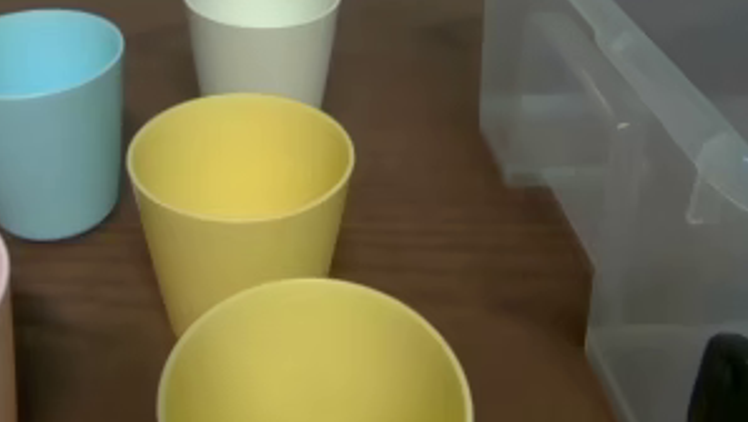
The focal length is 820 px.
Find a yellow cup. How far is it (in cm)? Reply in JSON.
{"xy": [239, 159], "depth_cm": 31.8}
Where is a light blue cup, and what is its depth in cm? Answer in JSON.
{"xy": [26, 69], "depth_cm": 36.3}
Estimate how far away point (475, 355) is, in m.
0.311
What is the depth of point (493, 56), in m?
0.402
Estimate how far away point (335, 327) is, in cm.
22.9
